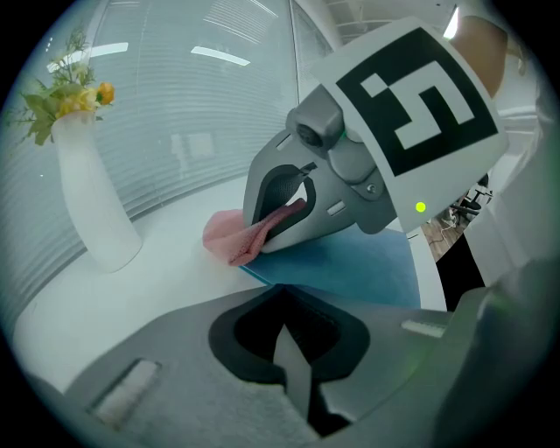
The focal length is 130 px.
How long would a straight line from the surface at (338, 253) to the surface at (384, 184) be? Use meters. Approx. 0.090 meters
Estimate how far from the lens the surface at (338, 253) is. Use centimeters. Approx. 14.3 centimeters
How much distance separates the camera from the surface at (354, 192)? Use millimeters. Approx. 98 millimeters
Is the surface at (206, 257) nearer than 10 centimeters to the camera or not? No
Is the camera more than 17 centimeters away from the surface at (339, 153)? No
